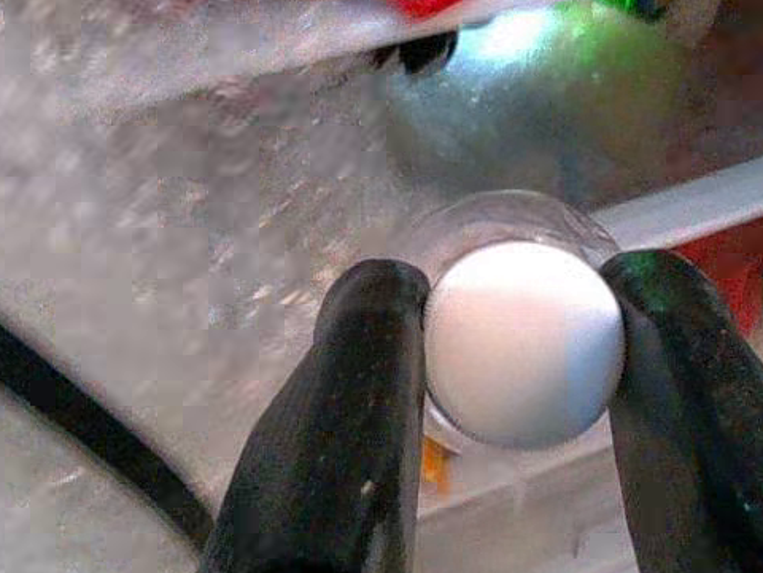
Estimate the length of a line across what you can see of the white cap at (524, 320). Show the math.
True size ≈ 2.8 cm
Opposite edges: (524, 242), (524, 448)
Size in pixels = 448 - 242 = 206 px
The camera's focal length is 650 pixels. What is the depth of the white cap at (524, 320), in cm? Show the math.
Distance from the camera = focal length · true size / size in pixels = 650 · 2.8 / 206 = 8.8 cm
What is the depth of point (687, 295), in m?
0.084
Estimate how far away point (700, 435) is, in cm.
6.4
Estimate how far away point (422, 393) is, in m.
0.080
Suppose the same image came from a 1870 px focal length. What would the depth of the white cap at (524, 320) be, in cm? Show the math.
Distance from the camera = focal length · true size / size in pixels = 1870 · 2.8 / 206 = 25.4 cm
